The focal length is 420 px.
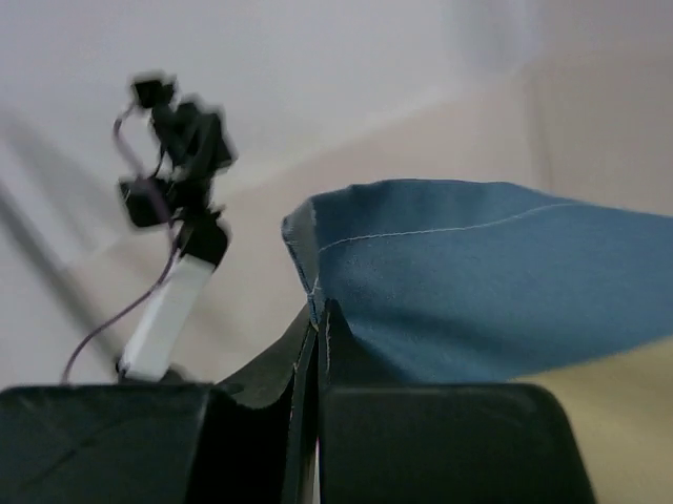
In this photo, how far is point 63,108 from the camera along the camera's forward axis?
75.0 cm

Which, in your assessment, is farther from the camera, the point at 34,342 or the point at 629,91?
the point at 34,342

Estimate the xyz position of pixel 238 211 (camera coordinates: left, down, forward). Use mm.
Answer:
(206, -89, 853)

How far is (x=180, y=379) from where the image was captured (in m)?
0.607

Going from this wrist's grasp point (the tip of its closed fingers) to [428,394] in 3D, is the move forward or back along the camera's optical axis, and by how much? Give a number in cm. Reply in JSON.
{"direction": "back", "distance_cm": 11.6}

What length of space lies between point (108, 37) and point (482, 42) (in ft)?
2.316

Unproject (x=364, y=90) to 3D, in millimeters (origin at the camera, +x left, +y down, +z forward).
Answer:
(-52, -331, 834)

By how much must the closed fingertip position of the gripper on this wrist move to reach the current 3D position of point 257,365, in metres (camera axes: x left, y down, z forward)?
(0.012, 0.004, -0.061)

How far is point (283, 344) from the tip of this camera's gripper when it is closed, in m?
0.049

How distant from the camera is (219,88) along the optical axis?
0.786 meters

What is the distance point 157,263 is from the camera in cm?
88.2

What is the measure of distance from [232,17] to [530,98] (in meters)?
0.582

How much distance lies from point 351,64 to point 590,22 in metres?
0.404

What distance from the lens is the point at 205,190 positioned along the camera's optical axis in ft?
1.892

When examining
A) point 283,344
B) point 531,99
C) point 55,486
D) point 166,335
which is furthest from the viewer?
point 531,99

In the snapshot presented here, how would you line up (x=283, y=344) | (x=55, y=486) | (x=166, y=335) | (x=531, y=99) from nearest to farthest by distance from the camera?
(x=55, y=486), (x=283, y=344), (x=166, y=335), (x=531, y=99)

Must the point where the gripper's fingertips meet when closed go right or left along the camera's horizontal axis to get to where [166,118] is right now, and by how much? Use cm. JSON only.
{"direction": "left", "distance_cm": 20.5}

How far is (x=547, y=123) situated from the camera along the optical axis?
0.787 m

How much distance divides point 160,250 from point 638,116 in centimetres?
87.9

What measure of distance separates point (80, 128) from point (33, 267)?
304 mm

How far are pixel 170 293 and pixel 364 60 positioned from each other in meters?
0.573

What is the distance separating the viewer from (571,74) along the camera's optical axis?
26.99 inches

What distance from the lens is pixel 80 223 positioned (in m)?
0.825

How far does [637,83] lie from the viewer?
0.585 metres

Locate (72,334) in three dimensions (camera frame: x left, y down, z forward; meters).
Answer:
(0.572, 0.170, 0.883)

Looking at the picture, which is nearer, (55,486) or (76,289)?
(55,486)
